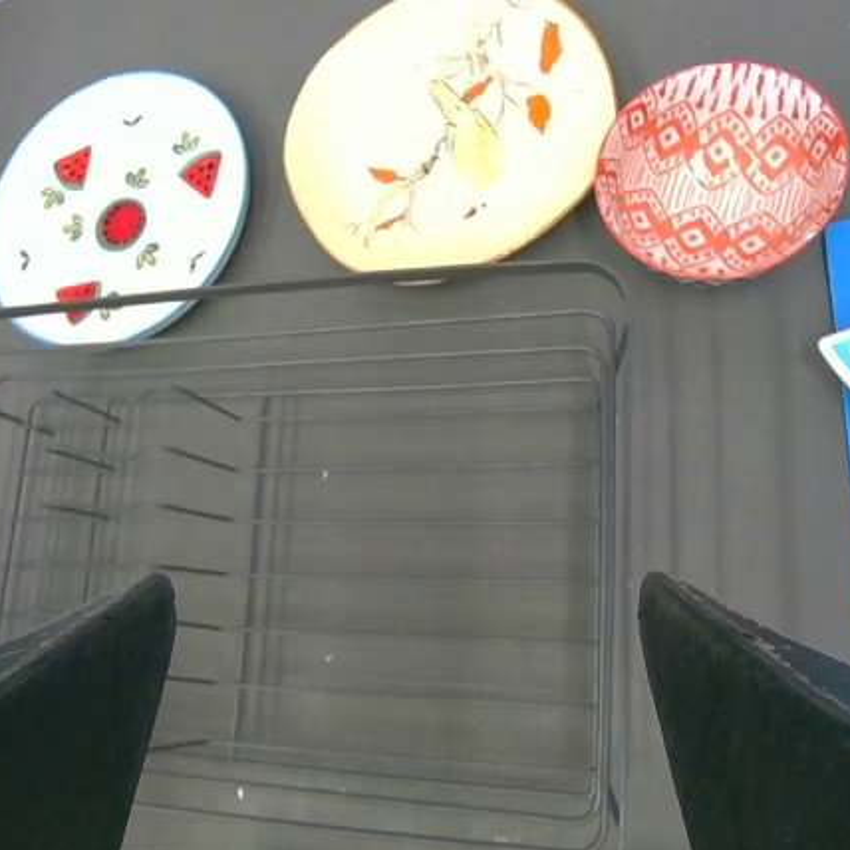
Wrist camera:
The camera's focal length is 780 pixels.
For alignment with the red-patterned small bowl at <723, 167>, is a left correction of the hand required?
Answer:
No.
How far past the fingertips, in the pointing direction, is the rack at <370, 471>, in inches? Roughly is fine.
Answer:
Approx. 9 in.
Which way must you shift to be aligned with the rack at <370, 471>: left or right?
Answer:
Left.
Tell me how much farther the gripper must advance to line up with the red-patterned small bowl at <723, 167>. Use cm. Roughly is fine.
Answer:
Approx. 32 cm.
